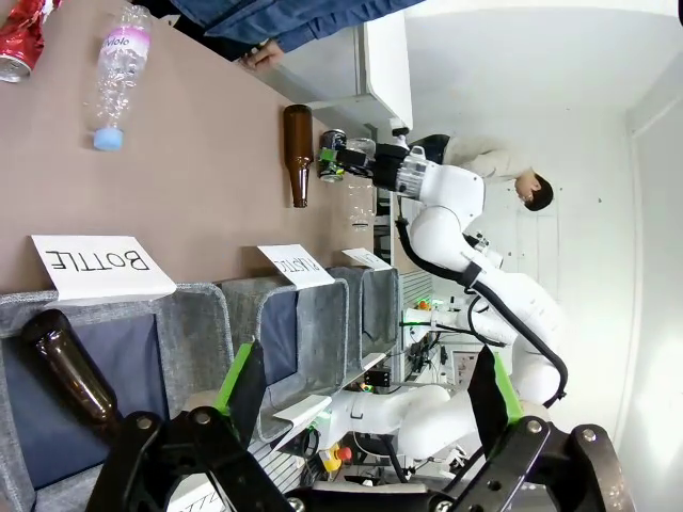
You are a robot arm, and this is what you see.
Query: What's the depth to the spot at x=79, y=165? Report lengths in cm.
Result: 33.3 cm
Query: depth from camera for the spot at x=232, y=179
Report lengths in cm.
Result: 57.1 cm
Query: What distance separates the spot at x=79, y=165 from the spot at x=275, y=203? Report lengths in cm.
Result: 38.5 cm
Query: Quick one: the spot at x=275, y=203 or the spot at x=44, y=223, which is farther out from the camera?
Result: The spot at x=275, y=203
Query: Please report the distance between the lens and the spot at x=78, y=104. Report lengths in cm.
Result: 32.1 cm
